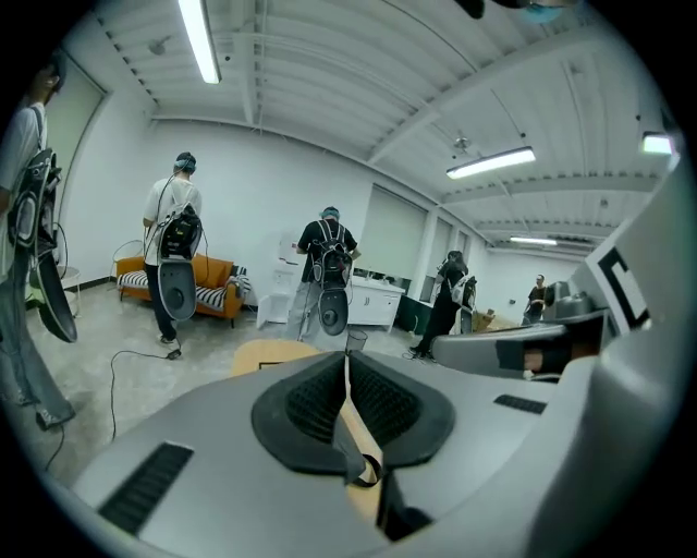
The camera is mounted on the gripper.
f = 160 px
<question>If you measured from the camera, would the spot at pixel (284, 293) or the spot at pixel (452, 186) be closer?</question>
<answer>the spot at pixel (284, 293)</answer>
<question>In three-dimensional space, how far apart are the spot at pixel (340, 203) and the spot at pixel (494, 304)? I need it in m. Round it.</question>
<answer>4.7 meters</answer>
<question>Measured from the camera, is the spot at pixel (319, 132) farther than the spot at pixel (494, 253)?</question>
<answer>no</answer>
